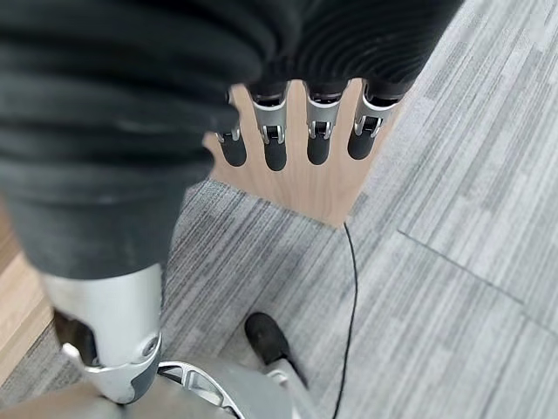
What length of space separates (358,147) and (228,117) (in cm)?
11.3

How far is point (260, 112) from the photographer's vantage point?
0.443ft

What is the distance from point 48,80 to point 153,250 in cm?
3.9

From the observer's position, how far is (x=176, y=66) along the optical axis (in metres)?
0.048

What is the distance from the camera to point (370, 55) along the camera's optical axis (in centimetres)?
6.9

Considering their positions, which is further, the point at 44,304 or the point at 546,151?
the point at 546,151

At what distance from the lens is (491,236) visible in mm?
635

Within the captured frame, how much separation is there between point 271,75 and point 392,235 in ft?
2.101

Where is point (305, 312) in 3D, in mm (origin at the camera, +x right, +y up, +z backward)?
(88, -200, -609)

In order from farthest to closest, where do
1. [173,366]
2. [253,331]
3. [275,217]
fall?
1. [275,217]
2. [253,331]
3. [173,366]

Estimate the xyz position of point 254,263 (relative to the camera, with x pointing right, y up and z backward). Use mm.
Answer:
(-28, -95, -632)

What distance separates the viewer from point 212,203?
0.666 metres

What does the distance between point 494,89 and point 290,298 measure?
766mm

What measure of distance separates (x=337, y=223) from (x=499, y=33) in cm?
77.5

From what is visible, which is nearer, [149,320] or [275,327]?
[149,320]

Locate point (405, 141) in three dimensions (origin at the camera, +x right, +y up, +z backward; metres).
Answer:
(0.358, 0.205, -0.703)

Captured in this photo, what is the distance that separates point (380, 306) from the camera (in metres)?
0.607

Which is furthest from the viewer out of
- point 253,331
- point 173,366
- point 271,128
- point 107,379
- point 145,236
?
point 253,331

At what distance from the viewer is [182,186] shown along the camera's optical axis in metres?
0.062

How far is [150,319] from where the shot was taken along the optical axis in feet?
0.266

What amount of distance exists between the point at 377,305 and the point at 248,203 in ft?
1.229

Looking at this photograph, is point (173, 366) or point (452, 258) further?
point (452, 258)

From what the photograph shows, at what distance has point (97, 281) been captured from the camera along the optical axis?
6.2 cm
